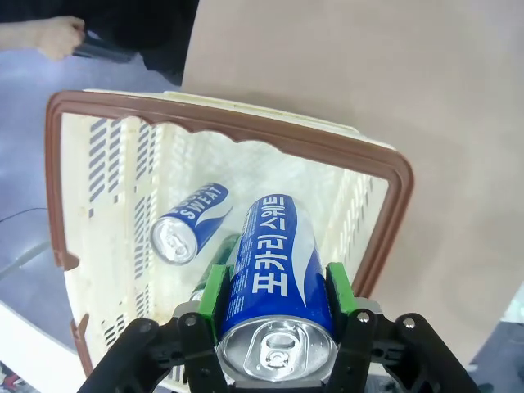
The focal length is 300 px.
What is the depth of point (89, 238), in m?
0.252
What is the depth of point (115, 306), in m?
0.329
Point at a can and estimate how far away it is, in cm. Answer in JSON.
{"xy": [277, 325], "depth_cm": 10.4}
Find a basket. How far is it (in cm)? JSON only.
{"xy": [126, 153], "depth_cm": 28.8}
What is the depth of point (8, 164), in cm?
134.3
